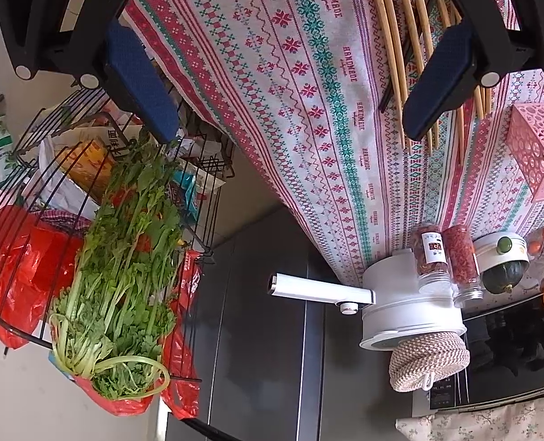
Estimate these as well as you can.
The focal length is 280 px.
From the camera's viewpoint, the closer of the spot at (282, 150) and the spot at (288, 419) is the spot at (282, 150).
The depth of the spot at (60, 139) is 227 millimetres.
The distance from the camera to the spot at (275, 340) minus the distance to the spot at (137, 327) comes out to 496 millimetres.
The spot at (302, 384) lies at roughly 541 millimetres from the camera.
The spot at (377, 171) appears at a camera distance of 359 millimetres.
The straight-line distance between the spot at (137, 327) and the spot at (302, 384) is 497 millimetres.
